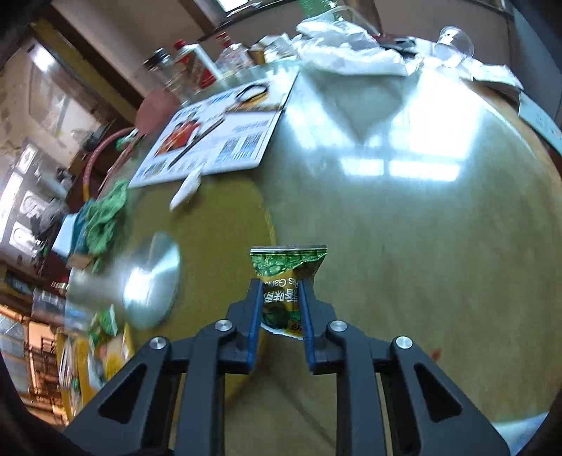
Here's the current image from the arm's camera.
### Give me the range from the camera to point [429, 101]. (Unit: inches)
7

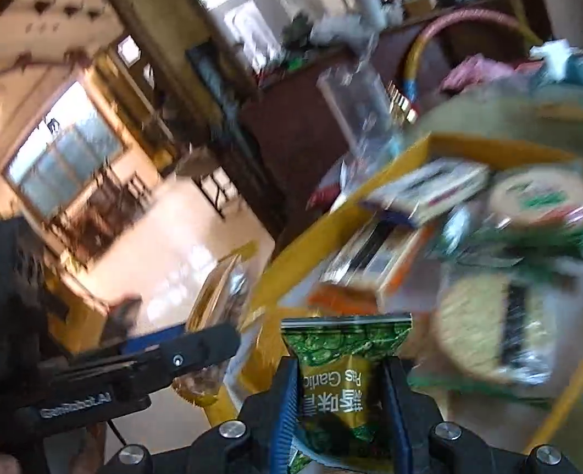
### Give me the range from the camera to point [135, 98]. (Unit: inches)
166

